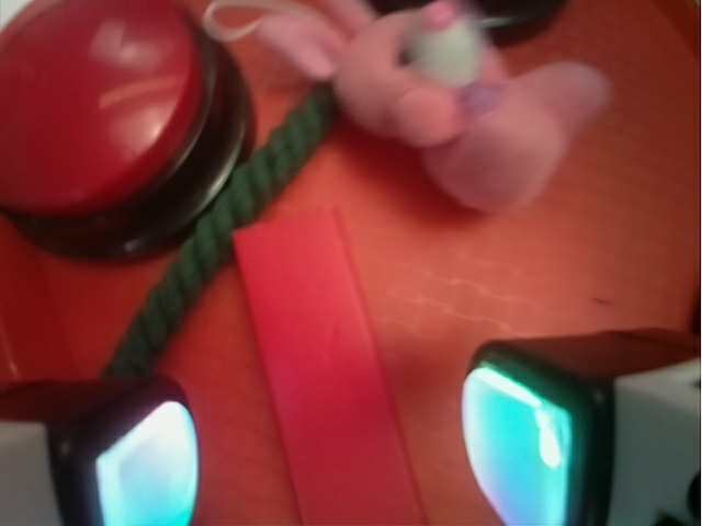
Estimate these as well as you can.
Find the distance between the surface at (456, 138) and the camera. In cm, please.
7.8 cm
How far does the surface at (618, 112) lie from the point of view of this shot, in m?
0.111 m
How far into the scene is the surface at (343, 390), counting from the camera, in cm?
8.7 cm
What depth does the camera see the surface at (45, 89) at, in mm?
86 mm
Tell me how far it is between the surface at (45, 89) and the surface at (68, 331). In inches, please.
2.7 in
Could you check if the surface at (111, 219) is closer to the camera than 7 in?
Yes
